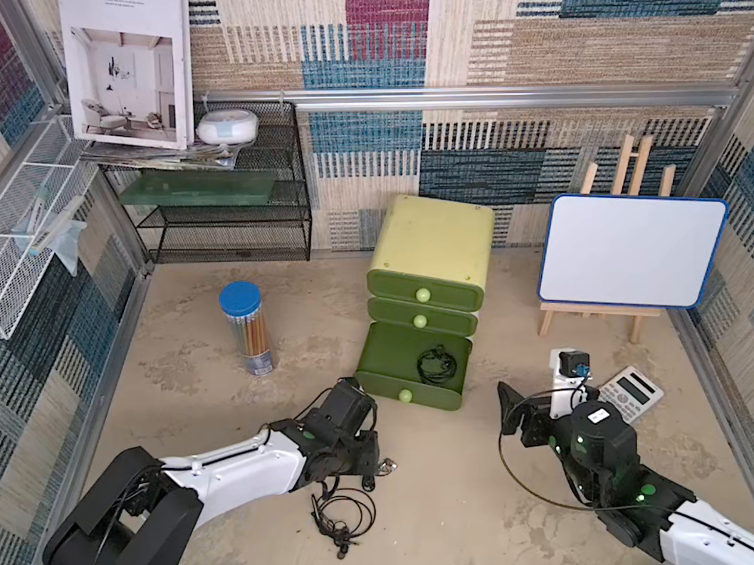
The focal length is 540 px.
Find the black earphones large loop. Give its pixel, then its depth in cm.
(421, 359), 103.5 cm
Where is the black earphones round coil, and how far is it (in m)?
(435, 364), 1.033 m
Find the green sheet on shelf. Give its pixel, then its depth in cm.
(144, 190), 102.2 cm
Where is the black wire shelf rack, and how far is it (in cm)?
(256, 209), 116.8 cm
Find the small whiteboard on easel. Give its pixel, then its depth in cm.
(605, 254), 99.6 cm
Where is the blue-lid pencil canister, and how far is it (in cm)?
(241, 302), 88.7 cm
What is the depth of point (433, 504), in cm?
87.7
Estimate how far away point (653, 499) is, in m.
0.606
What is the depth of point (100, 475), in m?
0.475
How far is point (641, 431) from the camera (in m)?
0.956
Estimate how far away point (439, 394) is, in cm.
93.8
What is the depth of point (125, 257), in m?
1.212
